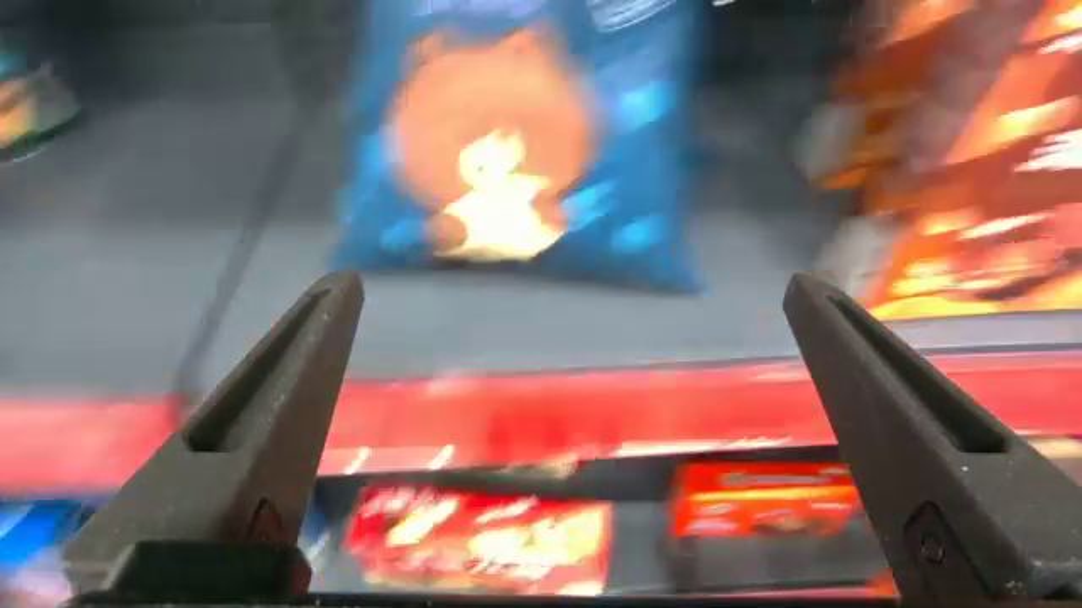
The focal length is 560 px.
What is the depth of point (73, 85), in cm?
44.2
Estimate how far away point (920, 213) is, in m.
0.237
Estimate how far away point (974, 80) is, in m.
0.208
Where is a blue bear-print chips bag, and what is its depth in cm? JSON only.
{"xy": [519, 108], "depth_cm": 23.1}
